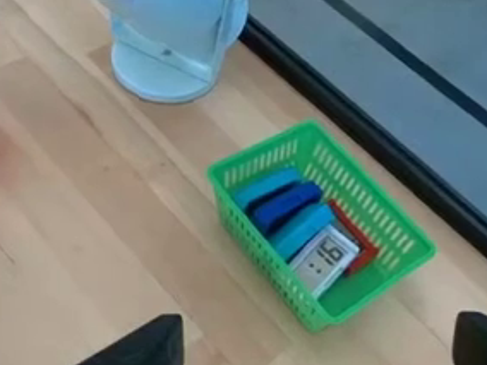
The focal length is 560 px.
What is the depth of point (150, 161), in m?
0.485
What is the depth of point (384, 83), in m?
1.922
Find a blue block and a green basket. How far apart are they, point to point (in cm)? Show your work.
Blue block: pixel (316, 218), depth ≈ 43.9 cm
Green basket: pixel (300, 149), depth ≈ 47.5 cm
Gap in the image plane ≈ 6.1 cm
Depth gap = 47.5 − 43.9 = 3.6 cm
Straight-line distance = √(gap in the image plane² + depth gap²) = √(6.1² + 3.6²) = 7.1 cm
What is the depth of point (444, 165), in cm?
176.9
